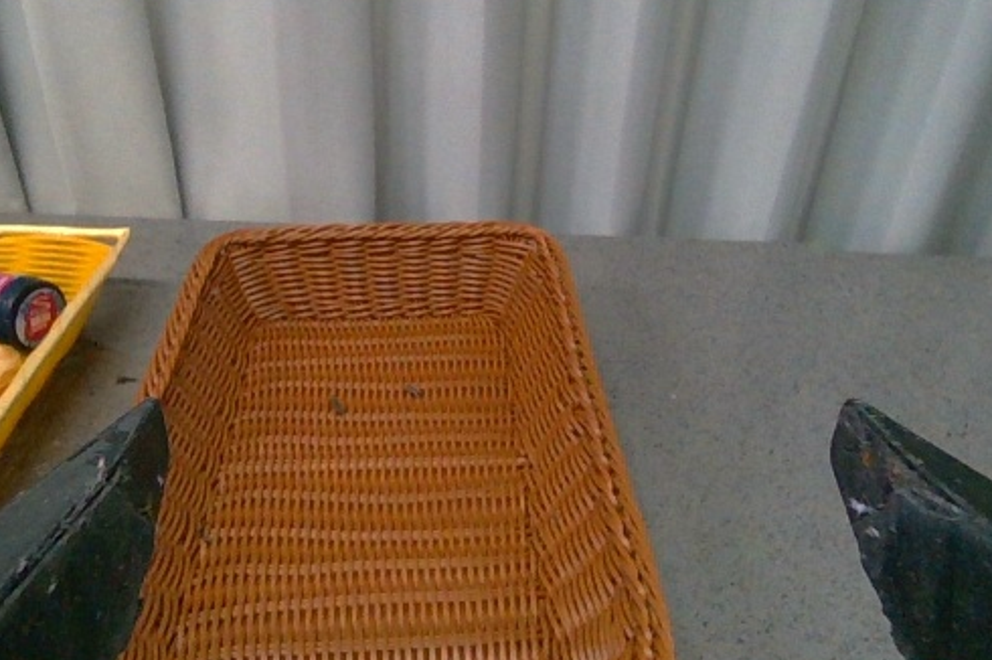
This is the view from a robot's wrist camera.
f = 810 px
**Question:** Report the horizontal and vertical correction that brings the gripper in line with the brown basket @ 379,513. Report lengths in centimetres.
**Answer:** Left 2.8 centimetres; down 25.9 centimetres.

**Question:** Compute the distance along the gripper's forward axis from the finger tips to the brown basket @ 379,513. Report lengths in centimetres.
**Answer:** Around 21.1 centimetres.

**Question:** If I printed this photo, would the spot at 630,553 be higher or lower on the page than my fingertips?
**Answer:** Lower.

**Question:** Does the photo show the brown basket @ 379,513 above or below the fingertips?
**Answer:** Below.

